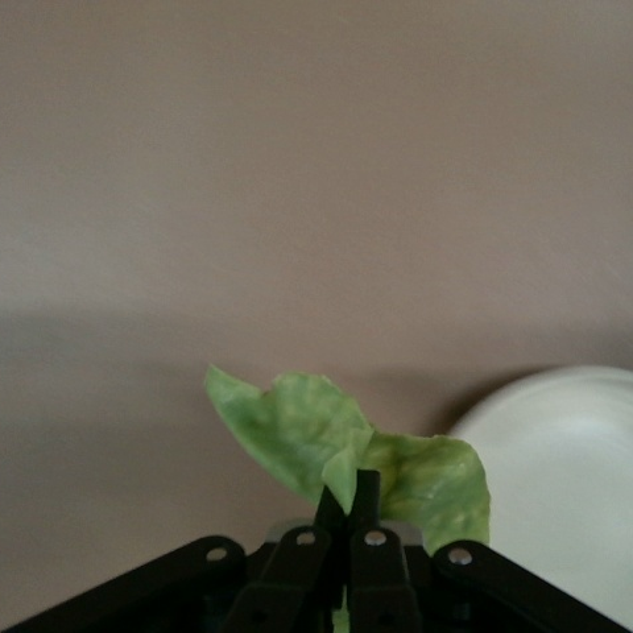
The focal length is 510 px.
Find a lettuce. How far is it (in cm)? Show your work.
Location: (303, 429)
Edges: (206, 388), (488, 518)
Apparent size = sqrt((488 - 206)^2 + (518 - 388)^2) = 311 px
Physical size: about 10.2 cm
Distance = focal length * physical size / apparent size = 510 * 10.2 / 311 = 16.7 cm
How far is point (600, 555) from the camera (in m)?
0.294
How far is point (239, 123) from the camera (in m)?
0.282
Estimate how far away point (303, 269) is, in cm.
28.6
